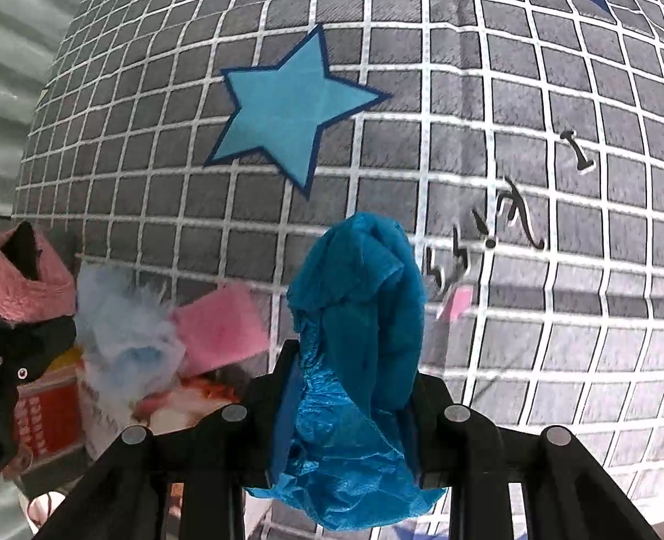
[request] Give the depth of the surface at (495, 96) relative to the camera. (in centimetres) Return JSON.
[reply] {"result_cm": 17.6}
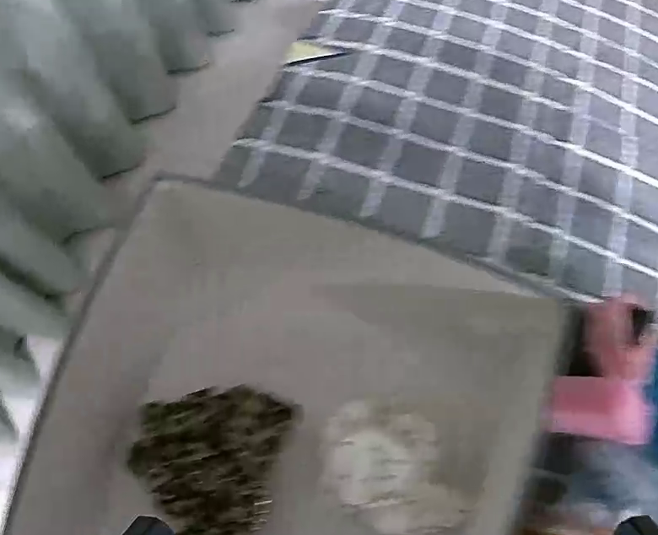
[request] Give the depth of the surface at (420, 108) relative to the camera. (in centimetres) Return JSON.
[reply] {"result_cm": 36.0}
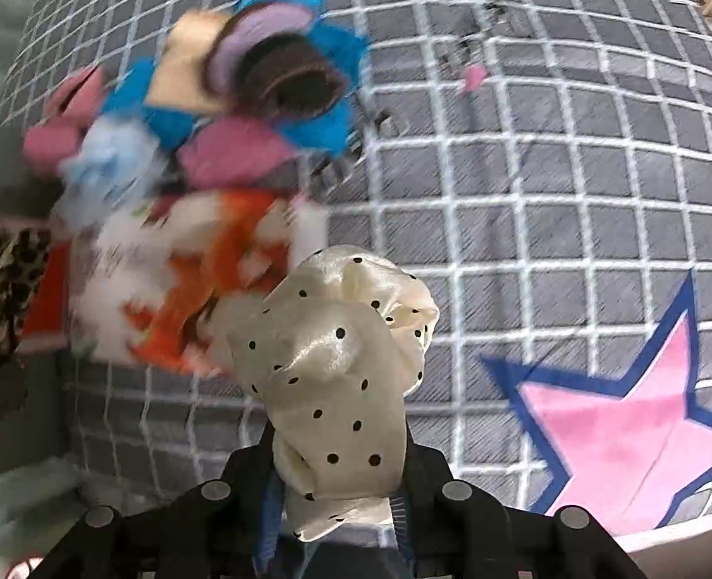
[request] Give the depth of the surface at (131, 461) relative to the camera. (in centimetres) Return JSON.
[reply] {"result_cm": 23.7}
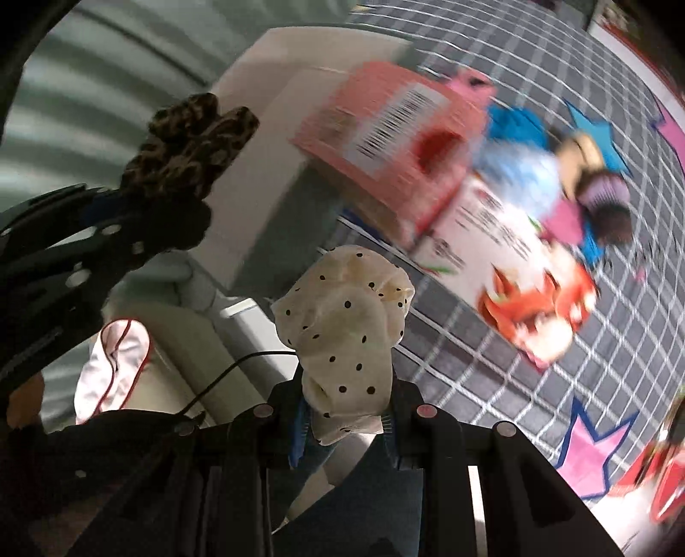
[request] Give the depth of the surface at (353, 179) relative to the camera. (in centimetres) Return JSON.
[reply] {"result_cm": 11.1}
